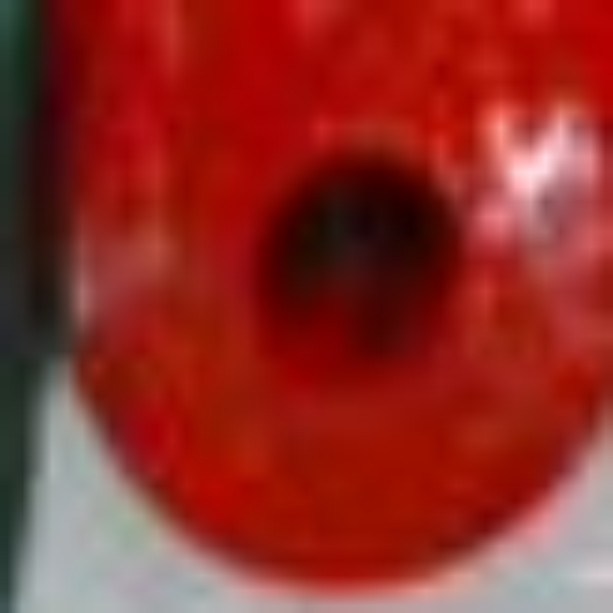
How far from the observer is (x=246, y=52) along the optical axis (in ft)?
0.275

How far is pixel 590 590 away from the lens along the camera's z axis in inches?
13.39

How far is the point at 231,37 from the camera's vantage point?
0.274 feet

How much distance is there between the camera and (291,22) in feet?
0.274

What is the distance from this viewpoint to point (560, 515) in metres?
0.329

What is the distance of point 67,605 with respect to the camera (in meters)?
0.321

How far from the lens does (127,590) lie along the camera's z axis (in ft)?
1.054

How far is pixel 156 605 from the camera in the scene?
1.065ft
